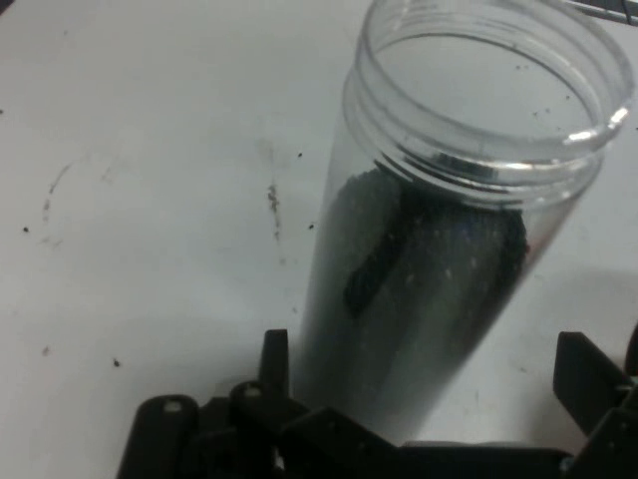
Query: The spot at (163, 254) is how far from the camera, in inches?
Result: 12
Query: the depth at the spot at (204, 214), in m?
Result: 0.32
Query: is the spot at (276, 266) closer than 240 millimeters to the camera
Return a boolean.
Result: false
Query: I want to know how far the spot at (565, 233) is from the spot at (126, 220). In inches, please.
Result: 10
